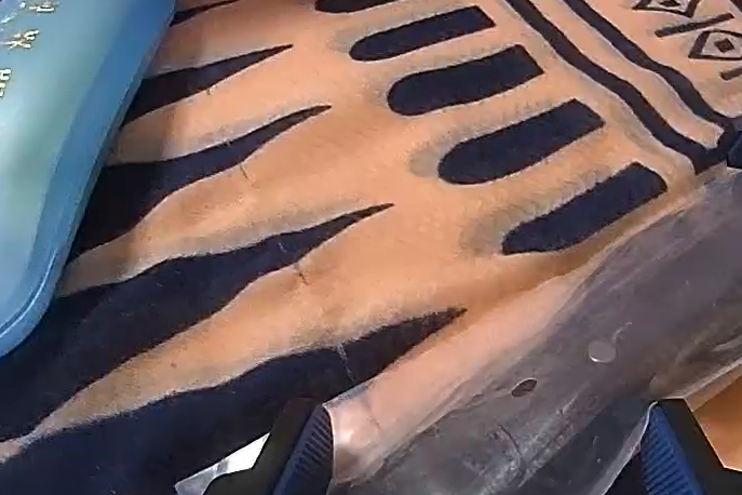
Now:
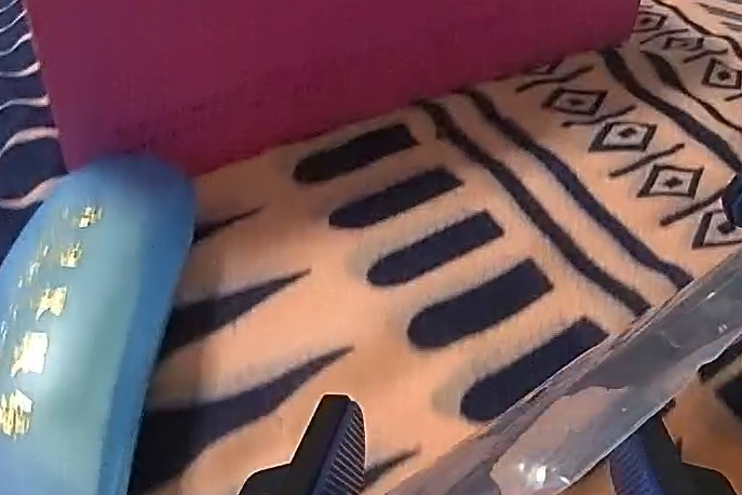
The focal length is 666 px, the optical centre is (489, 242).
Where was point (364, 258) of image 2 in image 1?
[348, 37]
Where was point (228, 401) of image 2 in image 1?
[193, 156]
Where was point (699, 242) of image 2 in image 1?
[696, 53]
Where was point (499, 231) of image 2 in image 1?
[489, 23]
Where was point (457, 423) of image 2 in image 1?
[434, 183]
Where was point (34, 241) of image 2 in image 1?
[11, 1]
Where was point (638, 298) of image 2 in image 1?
[631, 89]
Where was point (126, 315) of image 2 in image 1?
[96, 59]
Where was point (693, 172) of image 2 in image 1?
out of view
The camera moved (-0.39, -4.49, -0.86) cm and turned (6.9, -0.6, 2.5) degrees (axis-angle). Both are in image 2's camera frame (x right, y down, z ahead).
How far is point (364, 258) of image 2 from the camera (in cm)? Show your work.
Match in image 1: (348, 37)
Lens distortion: too large to triangulate
Depth ≈ 22.1 cm
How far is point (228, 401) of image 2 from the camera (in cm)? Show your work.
Match in image 1: (193, 156)
Lens distortion: too large to triangulate
Depth ≈ 17.6 cm
